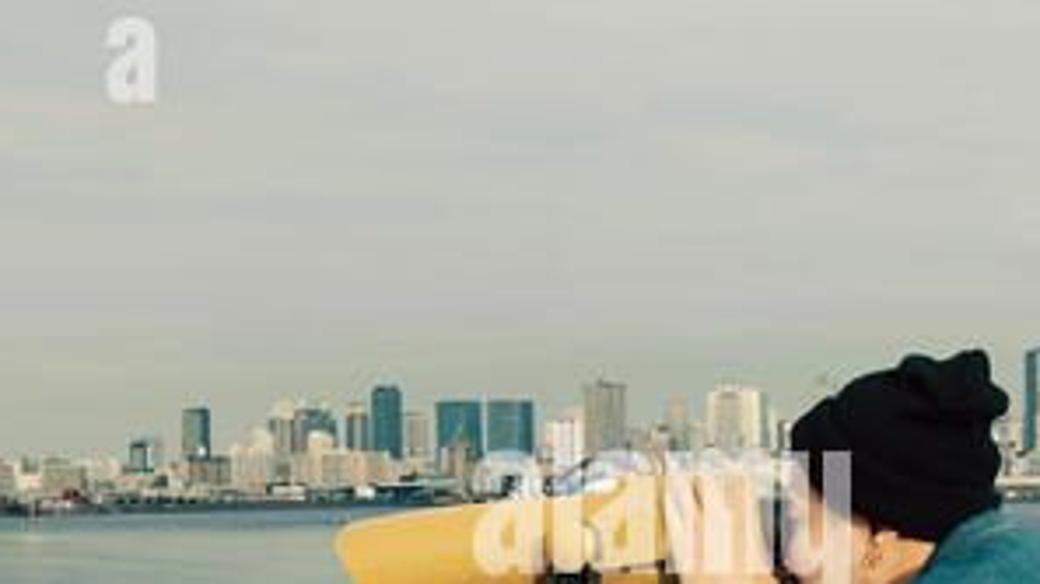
<question>teleop here, will the knit hat seen at (912,442) fit between the pads at 1.2 feet open? True or false?</question>
<answer>True</answer>
<question>If you measured straight from the knit hat seen at (912,442) to the yellow binocular housing seen at (505,557) with a ruler, what would you get, in feet? Roughly is fine.</question>
<answer>2 feet</answer>
